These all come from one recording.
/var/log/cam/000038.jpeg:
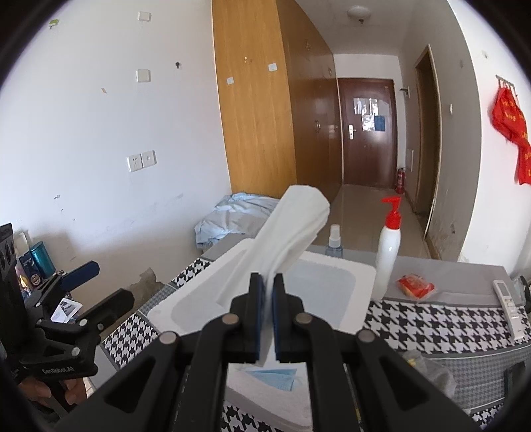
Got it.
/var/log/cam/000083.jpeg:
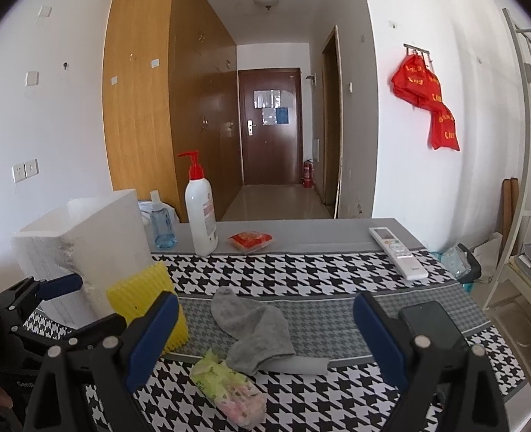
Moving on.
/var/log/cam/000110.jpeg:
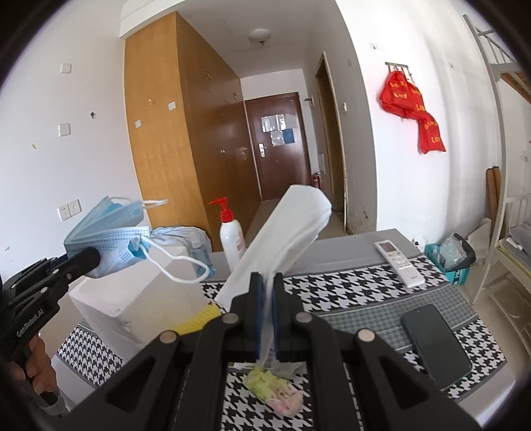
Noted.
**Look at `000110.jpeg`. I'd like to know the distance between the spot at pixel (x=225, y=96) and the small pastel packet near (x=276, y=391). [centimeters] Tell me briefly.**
About 285.0 centimeters.

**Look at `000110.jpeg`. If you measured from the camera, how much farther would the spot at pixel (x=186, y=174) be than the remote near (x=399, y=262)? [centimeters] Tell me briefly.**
Roughly 104.7 centimeters.

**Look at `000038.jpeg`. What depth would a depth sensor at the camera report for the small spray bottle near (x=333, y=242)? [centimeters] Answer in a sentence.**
It's 37.0 centimeters away.

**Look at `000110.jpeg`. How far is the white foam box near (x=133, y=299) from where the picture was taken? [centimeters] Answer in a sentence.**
It's roughly 19.2 centimeters from the lens.

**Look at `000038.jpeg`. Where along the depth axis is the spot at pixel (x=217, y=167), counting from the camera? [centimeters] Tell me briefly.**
150.6 centimeters.

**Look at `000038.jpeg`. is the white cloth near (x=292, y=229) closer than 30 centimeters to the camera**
Yes.

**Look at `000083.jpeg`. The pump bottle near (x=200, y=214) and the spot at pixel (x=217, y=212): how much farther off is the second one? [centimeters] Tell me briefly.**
203.9 centimeters.

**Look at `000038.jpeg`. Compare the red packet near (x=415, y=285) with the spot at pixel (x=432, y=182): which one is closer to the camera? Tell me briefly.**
Looks like the red packet near (x=415, y=285).

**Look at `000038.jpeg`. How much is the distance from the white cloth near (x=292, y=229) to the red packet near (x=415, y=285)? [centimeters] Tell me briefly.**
35.8 centimeters or so.

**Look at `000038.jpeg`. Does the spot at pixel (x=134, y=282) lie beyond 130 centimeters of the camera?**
No.

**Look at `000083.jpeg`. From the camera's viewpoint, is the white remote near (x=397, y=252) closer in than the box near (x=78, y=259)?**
No.

